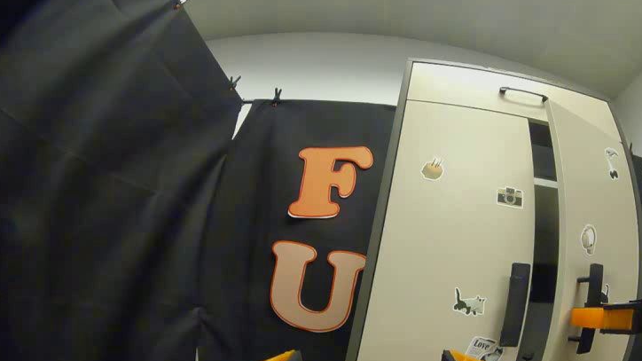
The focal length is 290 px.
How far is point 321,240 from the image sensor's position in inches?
34.57

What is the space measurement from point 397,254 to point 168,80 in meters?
0.758

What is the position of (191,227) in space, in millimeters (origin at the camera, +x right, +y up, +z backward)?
(-423, -154, -834)

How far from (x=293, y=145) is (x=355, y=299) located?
666 mm

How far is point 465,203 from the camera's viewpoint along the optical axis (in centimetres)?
40.5

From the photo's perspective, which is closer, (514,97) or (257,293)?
(514,97)

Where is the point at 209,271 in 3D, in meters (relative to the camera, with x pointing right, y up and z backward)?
(-0.384, -0.326, -0.852)

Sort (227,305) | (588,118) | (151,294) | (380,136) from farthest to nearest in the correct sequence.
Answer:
(380,136), (227,305), (151,294), (588,118)

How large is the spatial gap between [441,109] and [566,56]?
2208 millimetres

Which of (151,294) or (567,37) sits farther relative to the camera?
(567,37)

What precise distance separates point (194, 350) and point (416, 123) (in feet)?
3.194

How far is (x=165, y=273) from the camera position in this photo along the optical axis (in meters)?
0.711

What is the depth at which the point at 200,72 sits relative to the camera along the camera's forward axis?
819 mm

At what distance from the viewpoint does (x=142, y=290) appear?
0.621 metres

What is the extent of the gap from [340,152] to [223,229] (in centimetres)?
51.4

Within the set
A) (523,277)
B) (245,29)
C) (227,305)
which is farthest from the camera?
(245,29)

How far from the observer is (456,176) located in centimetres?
43.3

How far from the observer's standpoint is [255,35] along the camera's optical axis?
2469 millimetres

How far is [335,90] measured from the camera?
1.917 meters

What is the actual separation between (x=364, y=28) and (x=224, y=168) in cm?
200.5

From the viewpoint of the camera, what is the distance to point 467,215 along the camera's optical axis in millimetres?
394

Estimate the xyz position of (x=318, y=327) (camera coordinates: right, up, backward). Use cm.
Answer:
(-2.5, -50.8, -76.5)

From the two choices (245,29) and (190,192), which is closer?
(190,192)
